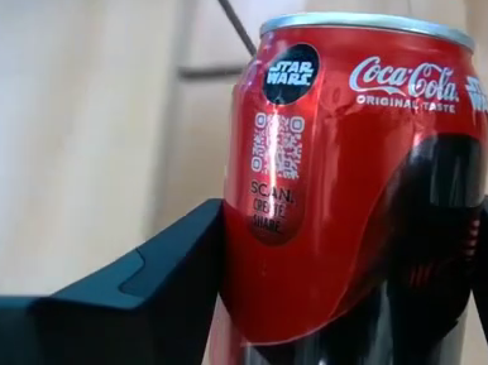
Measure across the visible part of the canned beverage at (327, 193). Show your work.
Actual size ≈ 5.5 cm
Edge pixels: (226, 185), (479, 206)
Size in the image = √((479 − 226)² + (206 − 185)²) = 254 px
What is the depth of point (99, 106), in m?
0.41
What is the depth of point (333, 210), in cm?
8.0
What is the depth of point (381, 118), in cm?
7.9
